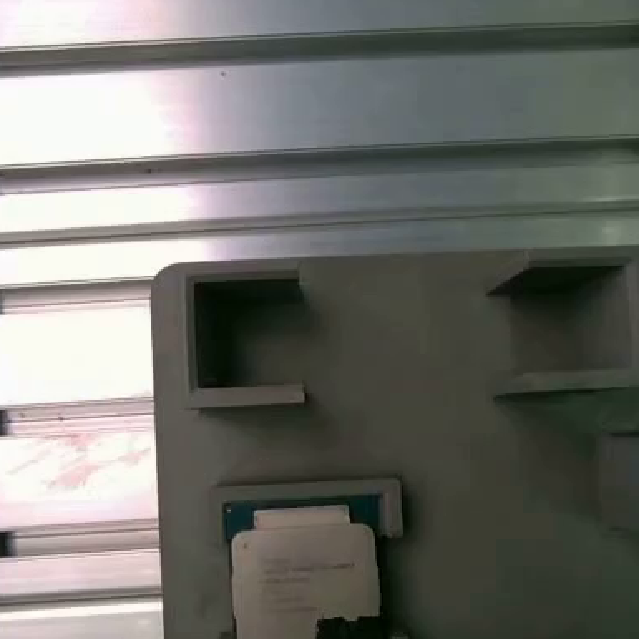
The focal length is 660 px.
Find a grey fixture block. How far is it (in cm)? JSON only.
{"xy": [578, 304], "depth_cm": 20.4}
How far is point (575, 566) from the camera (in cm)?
21.1
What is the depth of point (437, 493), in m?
0.211
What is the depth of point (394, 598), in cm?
20.9
